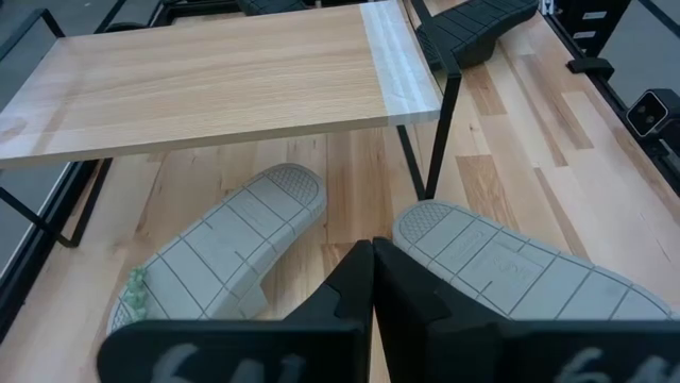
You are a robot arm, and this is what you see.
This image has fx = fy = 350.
Question: Can you tell me whether the point at (318, 338) or the point at (587, 184) is closer to the camera?
Answer: point at (318, 338)

Question: What is the Euclidean distance between the point at (587, 184) and the point at (371, 162) (millimeters)? No need to be exact.
Answer: 253

Question: Find the real distance, not the image one, between the point at (440, 184) and the point at (71, 196). Report lengths in millimeters. No need to be exact.
Answer: 460

